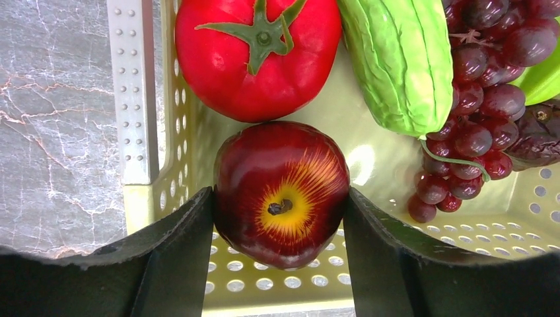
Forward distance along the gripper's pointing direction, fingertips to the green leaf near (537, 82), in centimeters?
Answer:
about 6.9 centimeters
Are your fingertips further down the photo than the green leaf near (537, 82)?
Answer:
yep
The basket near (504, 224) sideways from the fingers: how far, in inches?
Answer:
7.1 inches to the right
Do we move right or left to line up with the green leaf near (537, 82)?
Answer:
right
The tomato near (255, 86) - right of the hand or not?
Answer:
nope
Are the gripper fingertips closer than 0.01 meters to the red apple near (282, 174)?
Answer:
nope
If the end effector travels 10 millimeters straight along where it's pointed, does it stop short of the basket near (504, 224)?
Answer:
yep
